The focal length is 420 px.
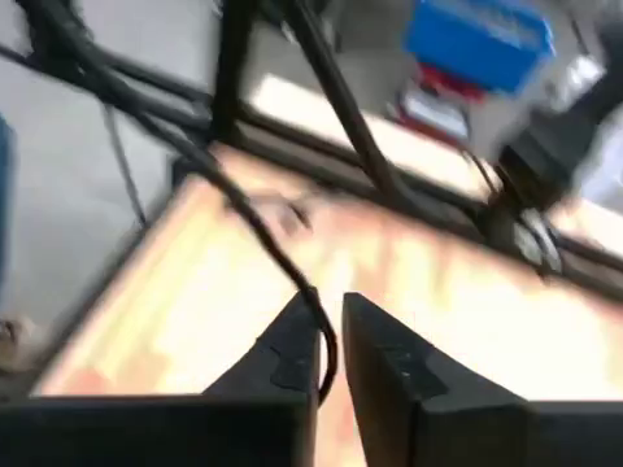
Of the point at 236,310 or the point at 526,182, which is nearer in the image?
the point at 236,310

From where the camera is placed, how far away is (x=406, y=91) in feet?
6.653

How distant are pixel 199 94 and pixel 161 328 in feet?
1.079

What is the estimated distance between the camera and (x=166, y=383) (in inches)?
13.34

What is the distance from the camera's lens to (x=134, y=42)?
1.928 meters

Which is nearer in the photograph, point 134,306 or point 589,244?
point 134,306

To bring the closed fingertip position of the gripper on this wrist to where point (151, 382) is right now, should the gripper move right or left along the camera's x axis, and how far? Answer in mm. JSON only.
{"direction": "left", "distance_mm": 137}

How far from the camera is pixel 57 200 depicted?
4.231 feet

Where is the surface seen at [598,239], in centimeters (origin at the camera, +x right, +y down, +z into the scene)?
(40.8, 0.8, 61.2)

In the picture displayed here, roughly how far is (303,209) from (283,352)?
0.417m

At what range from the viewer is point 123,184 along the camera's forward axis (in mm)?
1396

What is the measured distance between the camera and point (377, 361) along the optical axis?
0.248ft

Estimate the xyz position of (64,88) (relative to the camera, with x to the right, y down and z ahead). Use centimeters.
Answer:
(-97.9, -57.2, 160.8)

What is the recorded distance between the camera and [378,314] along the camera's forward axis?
0.297 ft

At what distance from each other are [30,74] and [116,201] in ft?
2.494

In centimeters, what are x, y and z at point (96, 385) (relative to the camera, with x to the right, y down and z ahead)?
(-17.1, 12.1, 32.3)

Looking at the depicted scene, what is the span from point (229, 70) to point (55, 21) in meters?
0.224

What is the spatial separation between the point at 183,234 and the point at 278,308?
12.7cm

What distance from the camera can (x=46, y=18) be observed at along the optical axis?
1.527ft

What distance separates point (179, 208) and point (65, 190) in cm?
109.3

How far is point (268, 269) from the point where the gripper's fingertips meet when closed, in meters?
0.331

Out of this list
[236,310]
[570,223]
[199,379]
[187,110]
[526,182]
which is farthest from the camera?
[570,223]

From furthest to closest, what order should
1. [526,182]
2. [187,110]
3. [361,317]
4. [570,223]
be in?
[570,223] > [187,110] > [526,182] > [361,317]

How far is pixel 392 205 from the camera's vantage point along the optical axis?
527mm

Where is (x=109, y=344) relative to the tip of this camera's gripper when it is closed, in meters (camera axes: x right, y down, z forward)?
(-0.176, 0.075, 0.236)

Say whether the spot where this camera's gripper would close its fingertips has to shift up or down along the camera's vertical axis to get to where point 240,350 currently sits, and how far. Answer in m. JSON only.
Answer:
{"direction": "down", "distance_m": 0.086}

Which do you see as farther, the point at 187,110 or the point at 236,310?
the point at 187,110
